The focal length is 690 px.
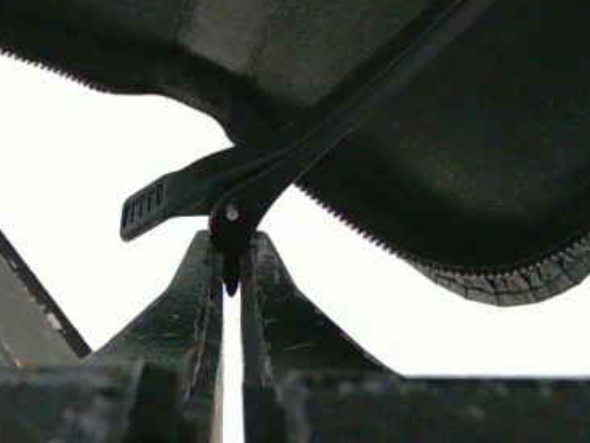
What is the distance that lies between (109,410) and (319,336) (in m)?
0.057

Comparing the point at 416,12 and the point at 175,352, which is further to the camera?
the point at 416,12

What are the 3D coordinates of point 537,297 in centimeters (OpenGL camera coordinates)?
(5.0, -1.5, -14.8)

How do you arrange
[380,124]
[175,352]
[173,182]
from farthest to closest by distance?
[380,124], [173,182], [175,352]

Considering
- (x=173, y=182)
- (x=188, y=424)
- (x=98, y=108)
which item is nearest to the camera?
(x=188, y=424)

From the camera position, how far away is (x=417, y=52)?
0.122 metres

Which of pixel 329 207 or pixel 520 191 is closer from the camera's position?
pixel 520 191

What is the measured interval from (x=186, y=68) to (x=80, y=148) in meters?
0.070

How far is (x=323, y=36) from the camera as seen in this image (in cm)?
14.9

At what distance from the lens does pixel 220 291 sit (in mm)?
106

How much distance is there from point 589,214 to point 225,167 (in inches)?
2.73

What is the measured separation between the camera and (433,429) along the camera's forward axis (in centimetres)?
3.4

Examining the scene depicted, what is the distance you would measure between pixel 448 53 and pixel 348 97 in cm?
2.6

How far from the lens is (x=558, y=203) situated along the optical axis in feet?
0.454

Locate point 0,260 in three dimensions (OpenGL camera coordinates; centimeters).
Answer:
(-12.0, -1.6, -27.3)

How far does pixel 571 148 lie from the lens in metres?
0.133

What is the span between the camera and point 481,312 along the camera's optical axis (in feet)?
0.535

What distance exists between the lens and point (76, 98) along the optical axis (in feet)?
0.704

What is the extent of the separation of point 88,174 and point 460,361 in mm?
130

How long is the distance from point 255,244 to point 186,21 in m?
0.065

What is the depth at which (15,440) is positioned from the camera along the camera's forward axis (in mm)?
32

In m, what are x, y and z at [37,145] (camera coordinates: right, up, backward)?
(-0.091, 0.027, -0.235)

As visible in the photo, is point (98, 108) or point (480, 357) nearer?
point (480, 357)
